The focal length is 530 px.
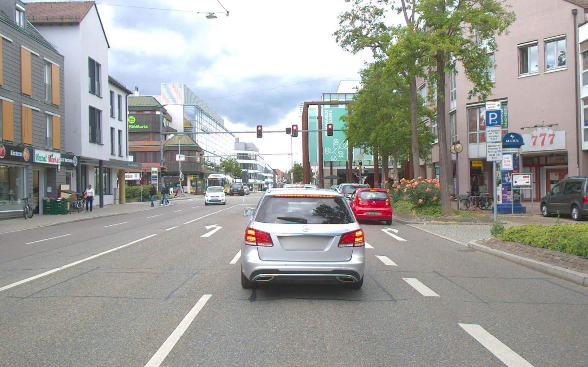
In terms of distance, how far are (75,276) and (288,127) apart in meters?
37.5

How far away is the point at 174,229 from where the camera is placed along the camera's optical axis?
17741 mm

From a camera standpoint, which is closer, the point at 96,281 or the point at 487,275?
the point at 96,281

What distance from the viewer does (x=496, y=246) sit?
1265 centimetres

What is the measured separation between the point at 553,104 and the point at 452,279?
31174 mm

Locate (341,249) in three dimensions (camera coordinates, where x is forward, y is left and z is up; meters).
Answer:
(7.01, -0.63, -0.84)

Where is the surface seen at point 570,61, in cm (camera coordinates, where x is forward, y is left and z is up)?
(3442, -1829, 768)

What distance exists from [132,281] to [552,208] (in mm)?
22141

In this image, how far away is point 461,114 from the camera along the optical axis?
40.6 meters

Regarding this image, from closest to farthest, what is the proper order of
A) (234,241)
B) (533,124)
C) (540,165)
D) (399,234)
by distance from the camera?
(234,241)
(399,234)
(533,124)
(540,165)

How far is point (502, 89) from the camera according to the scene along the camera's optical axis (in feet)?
125

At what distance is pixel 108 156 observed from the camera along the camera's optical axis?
3907cm

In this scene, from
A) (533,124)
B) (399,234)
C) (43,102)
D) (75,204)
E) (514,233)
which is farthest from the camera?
(533,124)

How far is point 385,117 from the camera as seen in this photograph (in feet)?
118

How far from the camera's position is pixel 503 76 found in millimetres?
37988

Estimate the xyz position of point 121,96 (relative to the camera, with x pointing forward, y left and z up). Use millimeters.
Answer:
(50343, 16405, 7873)

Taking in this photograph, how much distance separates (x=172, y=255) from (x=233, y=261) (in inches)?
69.0

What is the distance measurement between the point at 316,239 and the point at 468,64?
59.0 feet

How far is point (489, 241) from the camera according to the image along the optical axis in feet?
45.0

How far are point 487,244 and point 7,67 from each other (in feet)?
76.1

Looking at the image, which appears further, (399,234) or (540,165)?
(540,165)

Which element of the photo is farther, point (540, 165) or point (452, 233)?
point (540, 165)

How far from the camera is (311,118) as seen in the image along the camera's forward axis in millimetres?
76093
